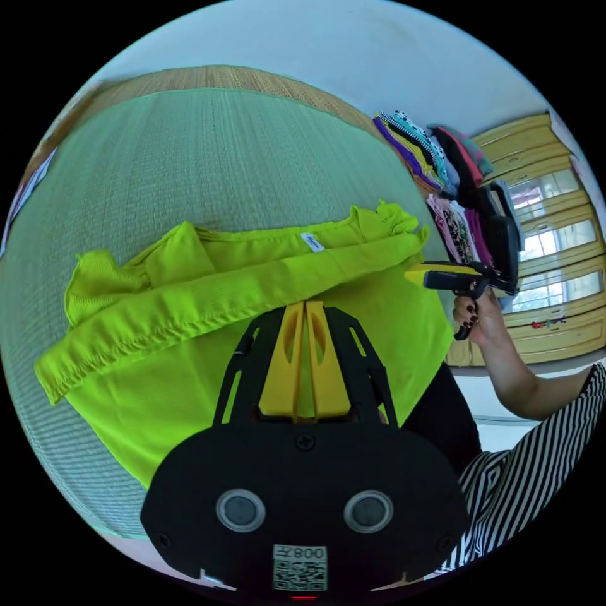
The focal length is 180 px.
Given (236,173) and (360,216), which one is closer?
(236,173)

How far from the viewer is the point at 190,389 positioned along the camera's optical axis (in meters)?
0.128

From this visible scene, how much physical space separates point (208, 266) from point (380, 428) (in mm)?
179

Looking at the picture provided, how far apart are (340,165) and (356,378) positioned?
1.385ft

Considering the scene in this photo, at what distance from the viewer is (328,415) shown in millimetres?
61

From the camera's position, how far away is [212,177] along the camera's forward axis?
182 mm

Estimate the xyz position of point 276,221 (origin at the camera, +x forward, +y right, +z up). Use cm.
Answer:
(21.7, -4.0, 11.6)

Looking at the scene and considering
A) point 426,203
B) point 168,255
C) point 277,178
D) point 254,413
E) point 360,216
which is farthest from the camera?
point 426,203

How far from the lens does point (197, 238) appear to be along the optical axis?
0.150 meters

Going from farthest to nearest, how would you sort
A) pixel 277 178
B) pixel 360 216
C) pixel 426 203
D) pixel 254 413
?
pixel 426 203 → pixel 360 216 → pixel 277 178 → pixel 254 413

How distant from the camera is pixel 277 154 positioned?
0.779 ft

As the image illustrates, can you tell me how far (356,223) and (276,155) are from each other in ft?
0.620

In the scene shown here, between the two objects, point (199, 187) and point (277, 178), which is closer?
point (199, 187)

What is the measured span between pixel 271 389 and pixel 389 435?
0.160ft

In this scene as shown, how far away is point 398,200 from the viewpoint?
0.420 metres

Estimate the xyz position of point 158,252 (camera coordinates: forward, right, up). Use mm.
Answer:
(135, -149, 56)

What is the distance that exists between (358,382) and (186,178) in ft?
0.958

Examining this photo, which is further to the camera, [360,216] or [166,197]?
[360,216]

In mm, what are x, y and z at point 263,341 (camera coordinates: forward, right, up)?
(90, -23, -17)

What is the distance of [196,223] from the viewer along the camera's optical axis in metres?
0.167

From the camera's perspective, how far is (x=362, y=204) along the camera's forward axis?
12.55 inches

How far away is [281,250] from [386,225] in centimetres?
26.0

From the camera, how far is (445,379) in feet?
1.152
